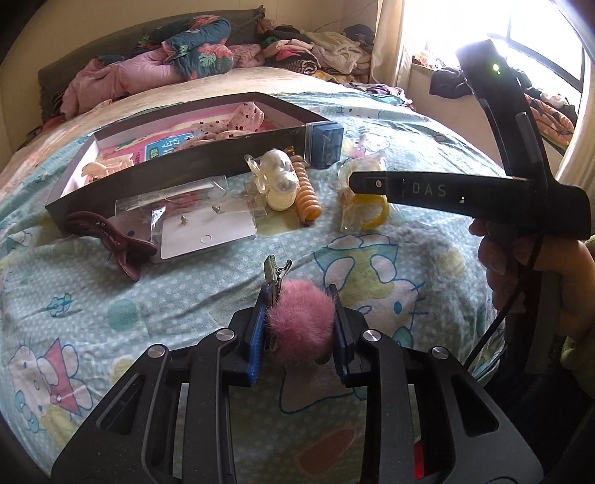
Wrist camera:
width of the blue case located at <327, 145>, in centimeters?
3.7 cm

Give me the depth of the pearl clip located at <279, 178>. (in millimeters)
158 mm

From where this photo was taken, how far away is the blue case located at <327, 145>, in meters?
0.206 m

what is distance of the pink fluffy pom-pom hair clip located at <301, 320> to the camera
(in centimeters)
8.7 cm

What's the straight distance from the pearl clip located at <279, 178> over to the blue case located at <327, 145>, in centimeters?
7.8 cm

